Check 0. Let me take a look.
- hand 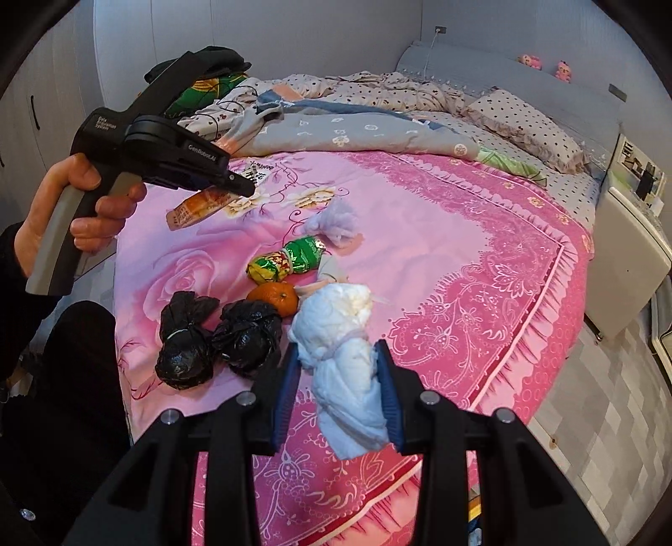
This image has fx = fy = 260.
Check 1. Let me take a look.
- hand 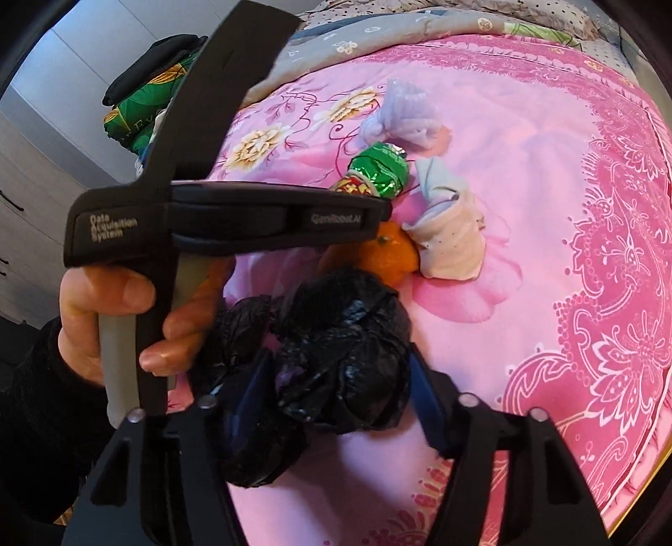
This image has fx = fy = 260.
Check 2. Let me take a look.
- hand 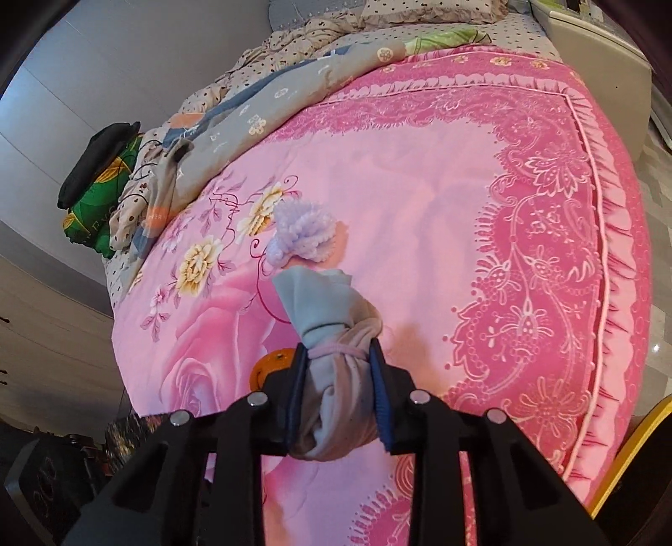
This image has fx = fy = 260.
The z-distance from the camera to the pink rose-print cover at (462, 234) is 0.202 m.
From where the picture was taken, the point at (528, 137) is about 0.196 m away.
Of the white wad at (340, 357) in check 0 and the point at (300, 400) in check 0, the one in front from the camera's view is the white wad at (340, 357) in check 0.
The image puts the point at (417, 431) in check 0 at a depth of 0.064 m.
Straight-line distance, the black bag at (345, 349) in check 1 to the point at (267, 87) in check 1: 0.585 m.
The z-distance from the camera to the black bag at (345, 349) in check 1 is 0.100 m.
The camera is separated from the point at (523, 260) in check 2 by 0.164 m.
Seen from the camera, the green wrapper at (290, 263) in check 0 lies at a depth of 0.314 m.
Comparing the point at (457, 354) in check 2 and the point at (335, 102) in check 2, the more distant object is the point at (335, 102) in check 2.
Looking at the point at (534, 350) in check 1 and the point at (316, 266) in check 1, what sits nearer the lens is the point at (534, 350) in check 1.
